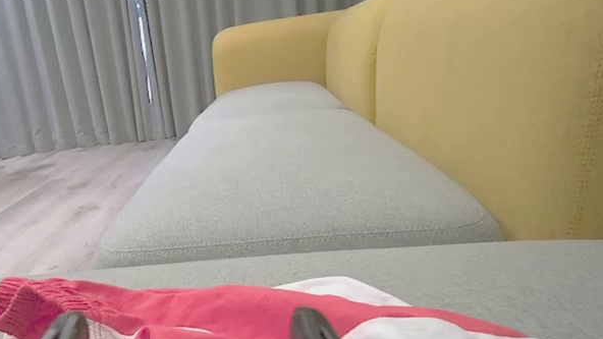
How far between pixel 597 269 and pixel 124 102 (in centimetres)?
365.3

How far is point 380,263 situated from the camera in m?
0.462

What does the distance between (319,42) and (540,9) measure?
2196 millimetres

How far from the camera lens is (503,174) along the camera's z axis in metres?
0.767

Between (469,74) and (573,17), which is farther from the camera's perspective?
(469,74)

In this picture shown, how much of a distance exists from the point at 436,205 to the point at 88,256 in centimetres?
118.9

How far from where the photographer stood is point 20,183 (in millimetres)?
2705

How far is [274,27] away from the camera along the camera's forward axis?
2.895 meters

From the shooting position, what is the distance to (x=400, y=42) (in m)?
1.389

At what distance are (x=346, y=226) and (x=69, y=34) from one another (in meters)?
3.553

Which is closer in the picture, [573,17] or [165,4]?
[573,17]

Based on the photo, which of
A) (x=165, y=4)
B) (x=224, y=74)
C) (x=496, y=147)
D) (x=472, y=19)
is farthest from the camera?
(x=165, y=4)

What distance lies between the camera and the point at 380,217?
685mm

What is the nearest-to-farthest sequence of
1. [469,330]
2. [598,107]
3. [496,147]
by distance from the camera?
[469,330] → [598,107] → [496,147]

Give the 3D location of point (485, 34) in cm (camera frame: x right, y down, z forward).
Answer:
(25.7, -18.7, 86.1)

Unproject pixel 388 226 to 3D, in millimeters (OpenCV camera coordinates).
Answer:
(107, 73, 669)

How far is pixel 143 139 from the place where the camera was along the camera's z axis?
148.78 inches

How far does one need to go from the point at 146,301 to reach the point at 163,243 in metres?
0.374

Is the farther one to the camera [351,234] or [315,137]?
[315,137]

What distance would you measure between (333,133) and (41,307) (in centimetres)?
96.5

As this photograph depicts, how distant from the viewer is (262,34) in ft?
9.410

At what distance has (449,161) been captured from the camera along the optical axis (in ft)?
3.208

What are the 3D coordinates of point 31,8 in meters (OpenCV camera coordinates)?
(-1.900, -1.167, 3.547)
